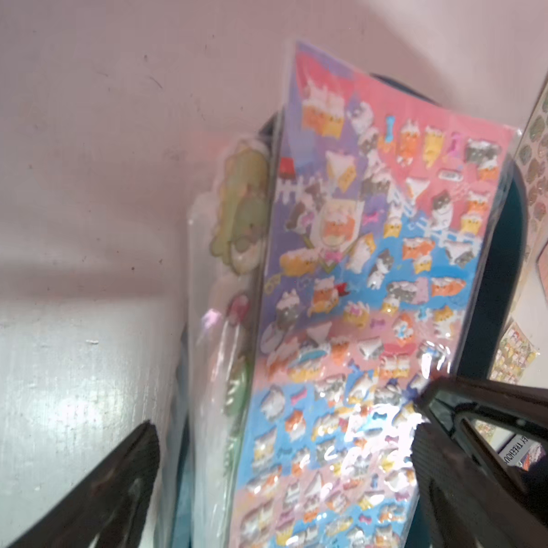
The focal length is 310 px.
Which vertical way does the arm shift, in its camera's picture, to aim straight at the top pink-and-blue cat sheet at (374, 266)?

Go up.

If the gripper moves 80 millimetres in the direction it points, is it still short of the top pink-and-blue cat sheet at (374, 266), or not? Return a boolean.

false

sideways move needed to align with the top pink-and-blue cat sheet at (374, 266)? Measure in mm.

Probably 35 millimetres to the right.

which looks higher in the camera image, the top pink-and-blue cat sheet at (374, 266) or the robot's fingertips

The top pink-and-blue cat sheet at (374, 266) is higher in the camera image.

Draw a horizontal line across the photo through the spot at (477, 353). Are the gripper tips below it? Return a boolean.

True.

